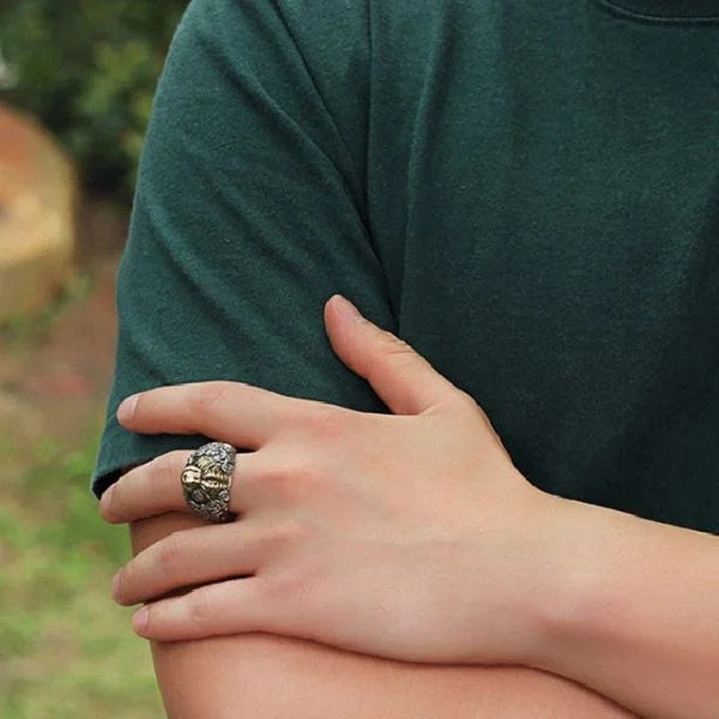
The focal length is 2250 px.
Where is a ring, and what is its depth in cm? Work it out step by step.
Position in the image: (210, 481)
Opposite edges: (210, 520), (211, 442)
Apparent size = sqrt((211 - 210)^2 + (520 - 442)^2) = 78 px
Physical size ≈ 2.3 cm
Distance from the camera = focal length * physical size / apparent size = 2250 * 2.3 / 78 = 66.3 cm
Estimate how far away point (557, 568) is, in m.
0.647
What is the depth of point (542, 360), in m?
0.703
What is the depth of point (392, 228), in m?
0.702
